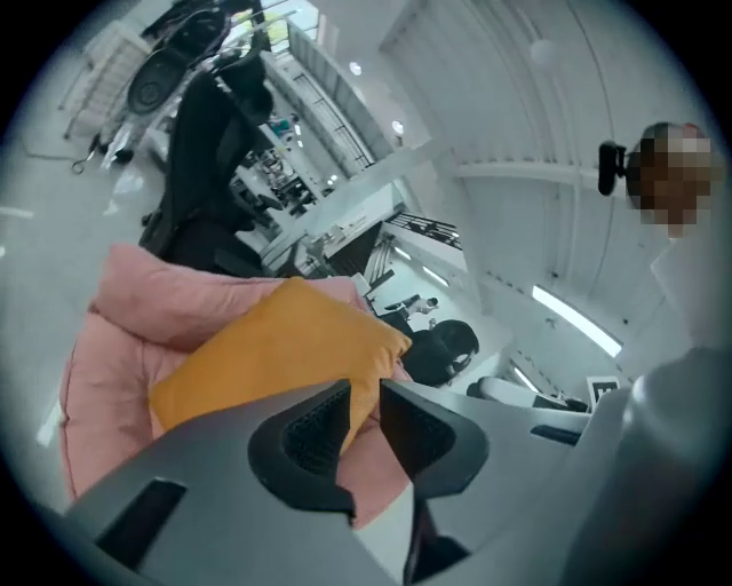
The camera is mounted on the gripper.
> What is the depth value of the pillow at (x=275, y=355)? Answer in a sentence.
The camera sees the pillow at (x=275, y=355) at a depth of 0.29 m.
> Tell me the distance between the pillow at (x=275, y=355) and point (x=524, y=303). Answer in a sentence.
distance from the pillow at (x=275, y=355) to point (x=524, y=303) is roughly 3.43 m
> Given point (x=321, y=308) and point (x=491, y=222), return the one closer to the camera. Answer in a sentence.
Of point (x=321, y=308) and point (x=491, y=222), nearest the camera position is point (x=321, y=308).
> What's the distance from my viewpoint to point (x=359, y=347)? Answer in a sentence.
Looking through the camera, point (x=359, y=347) is about 0.36 m away.
